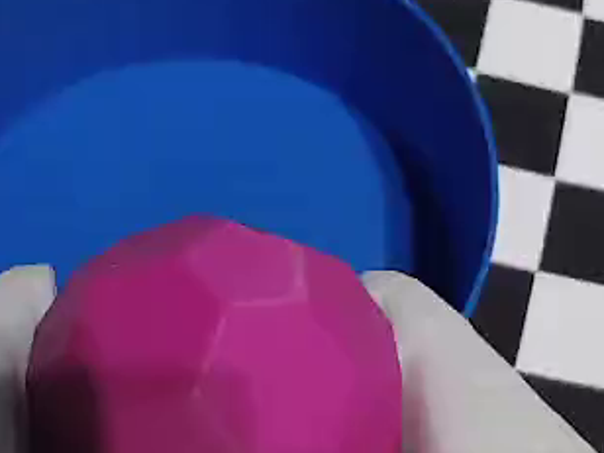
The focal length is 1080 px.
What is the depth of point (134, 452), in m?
0.085
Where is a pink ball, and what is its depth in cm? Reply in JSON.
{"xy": [214, 375], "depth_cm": 8.3}
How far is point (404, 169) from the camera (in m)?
0.202
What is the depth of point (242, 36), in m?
0.211
